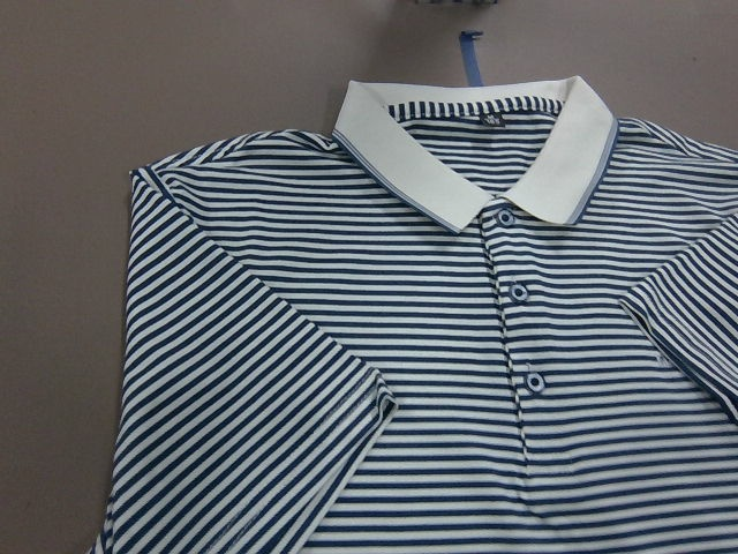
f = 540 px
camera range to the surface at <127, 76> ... 34 centimetres
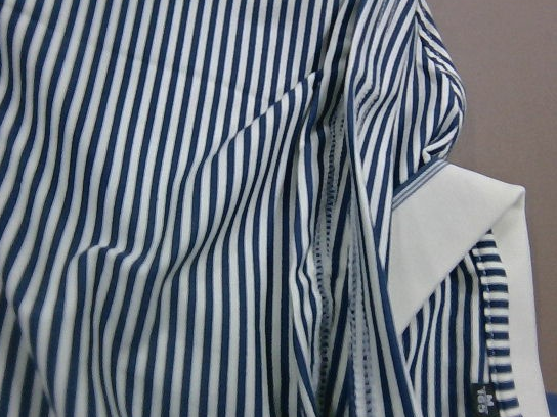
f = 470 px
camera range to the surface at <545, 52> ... 27 centimetres
